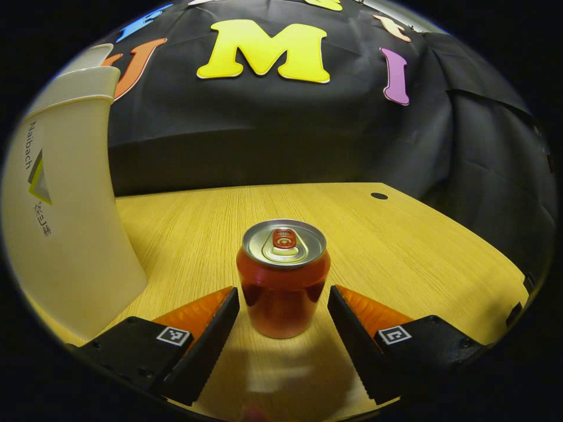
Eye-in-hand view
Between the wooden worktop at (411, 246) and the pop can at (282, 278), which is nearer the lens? The pop can.
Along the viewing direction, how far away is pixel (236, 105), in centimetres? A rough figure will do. About 37 centimetres.
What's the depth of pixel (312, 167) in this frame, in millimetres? About 508 millimetres.
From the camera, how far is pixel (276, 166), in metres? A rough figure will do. About 0.48 metres.
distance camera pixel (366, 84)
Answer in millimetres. About 401 millimetres.
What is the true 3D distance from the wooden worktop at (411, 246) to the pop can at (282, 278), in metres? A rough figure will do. About 0.27 metres.
